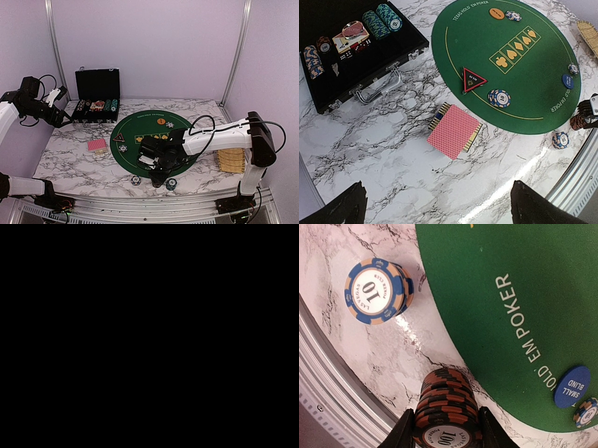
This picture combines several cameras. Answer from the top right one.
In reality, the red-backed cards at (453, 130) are 0.063 m wide.
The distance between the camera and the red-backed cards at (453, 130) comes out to 0.316 m.
